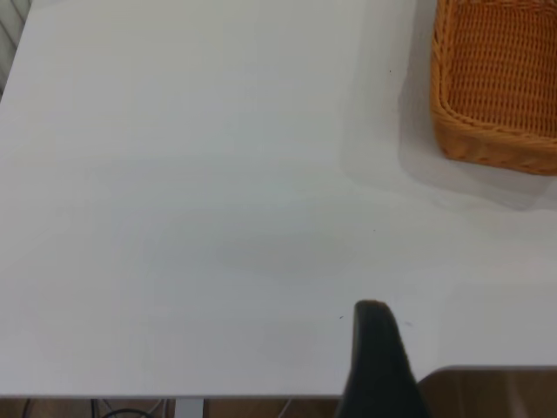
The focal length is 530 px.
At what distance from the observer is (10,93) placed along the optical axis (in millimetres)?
575

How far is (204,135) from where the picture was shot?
1.833 ft

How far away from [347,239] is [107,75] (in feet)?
1.053

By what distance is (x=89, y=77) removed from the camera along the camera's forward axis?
1.932ft

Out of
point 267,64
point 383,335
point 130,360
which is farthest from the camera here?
point 267,64

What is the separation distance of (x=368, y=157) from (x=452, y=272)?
0.144 meters

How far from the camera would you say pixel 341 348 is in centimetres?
46.2

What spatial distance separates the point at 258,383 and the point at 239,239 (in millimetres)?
133

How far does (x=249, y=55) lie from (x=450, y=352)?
0.382m

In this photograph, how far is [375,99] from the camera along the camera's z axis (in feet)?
1.925

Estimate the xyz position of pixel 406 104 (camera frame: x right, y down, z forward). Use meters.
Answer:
(0.134, -0.122, 0.585)

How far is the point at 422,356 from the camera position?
1.511 feet

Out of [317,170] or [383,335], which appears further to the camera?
[317,170]

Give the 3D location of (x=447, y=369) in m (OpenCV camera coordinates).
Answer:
(0.139, 0.131, 0.457)

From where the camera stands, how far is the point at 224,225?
0.512 meters

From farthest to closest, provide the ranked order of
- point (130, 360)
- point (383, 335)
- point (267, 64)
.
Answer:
point (267, 64), point (130, 360), point (383, 335)

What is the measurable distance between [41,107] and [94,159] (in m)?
0.091

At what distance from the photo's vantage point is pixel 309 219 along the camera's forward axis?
518mm

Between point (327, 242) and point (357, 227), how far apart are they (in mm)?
33

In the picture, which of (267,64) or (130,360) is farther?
(267,64)

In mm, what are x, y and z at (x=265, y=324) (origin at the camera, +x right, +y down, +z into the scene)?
(-17, 96, 470)

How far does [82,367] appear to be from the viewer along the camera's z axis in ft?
1.471
